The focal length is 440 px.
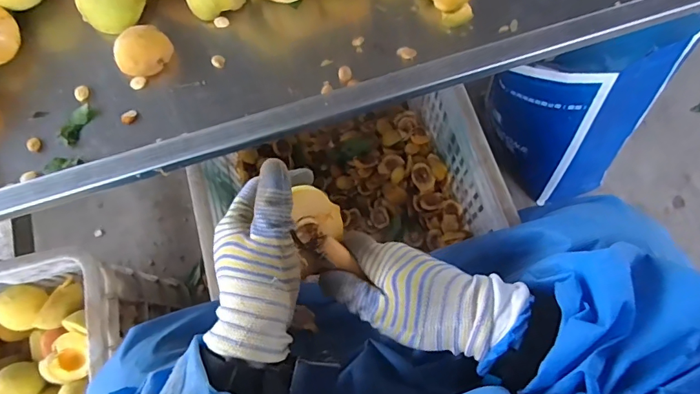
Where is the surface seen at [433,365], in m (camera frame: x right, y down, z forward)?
(0.073, 0.146, 0.382)

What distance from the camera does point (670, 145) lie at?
2.479 ft

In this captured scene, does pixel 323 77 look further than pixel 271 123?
Yes

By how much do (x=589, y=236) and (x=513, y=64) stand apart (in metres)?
0.251

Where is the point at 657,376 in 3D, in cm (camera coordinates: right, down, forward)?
(19.0, 11.1, 26.8)

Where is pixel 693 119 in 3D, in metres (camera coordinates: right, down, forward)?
(0.607, -0.136, 0.761)

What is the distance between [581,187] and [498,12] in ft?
1.317

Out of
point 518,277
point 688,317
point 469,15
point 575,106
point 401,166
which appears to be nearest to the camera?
point 688,317

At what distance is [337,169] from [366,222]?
10.5cm

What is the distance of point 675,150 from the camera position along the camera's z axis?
75.3 cm

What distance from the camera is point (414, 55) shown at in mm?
436

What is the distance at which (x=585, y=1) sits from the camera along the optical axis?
446 millimetres

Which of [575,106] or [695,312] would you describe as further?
[575,106]

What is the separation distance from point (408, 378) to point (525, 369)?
10.7 cm

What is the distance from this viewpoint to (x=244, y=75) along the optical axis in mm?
443

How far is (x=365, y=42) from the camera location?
44.5 cm

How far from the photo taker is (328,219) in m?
0.361

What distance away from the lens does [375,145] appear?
724 millimetres

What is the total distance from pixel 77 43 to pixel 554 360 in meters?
0.523

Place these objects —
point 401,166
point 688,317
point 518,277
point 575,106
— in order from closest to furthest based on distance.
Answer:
point 688,317 < point 518,277 < point 575,106 < point 401,166

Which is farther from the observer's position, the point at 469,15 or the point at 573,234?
the point at 469,15

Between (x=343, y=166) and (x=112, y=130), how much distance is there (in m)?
0.378

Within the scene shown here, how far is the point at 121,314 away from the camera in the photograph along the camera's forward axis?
0.566 m
